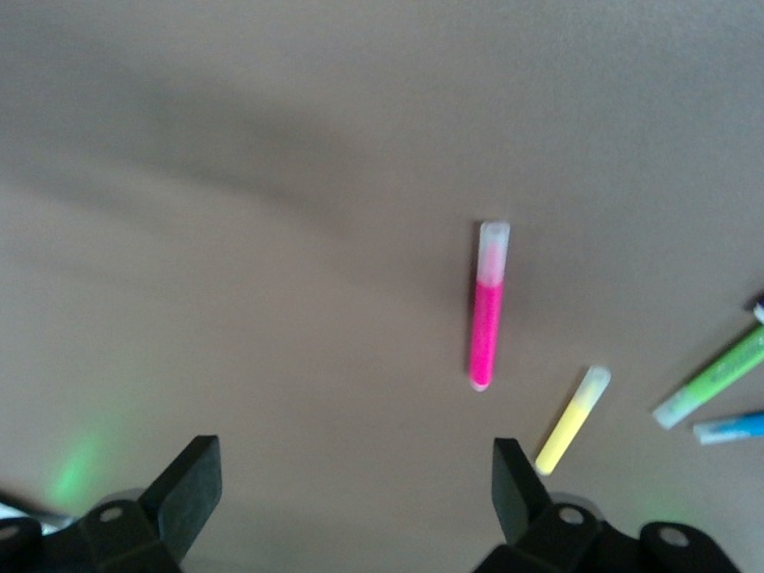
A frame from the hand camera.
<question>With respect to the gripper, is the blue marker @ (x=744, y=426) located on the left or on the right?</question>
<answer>Right</answer>
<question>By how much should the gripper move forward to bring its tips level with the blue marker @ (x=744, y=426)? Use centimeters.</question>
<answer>Around 18.7 centimeters</answer>
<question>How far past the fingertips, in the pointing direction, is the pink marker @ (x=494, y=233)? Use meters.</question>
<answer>Around 0.091 meters</answer>
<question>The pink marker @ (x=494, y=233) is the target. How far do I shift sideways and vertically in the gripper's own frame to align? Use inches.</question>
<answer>Right by 2.7 inches, up by 3.4 inches</answer>
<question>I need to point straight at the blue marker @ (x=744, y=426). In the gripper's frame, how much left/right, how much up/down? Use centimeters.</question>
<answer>Right by 28.8 centimeters, down by 5.9 centimeters</answer>
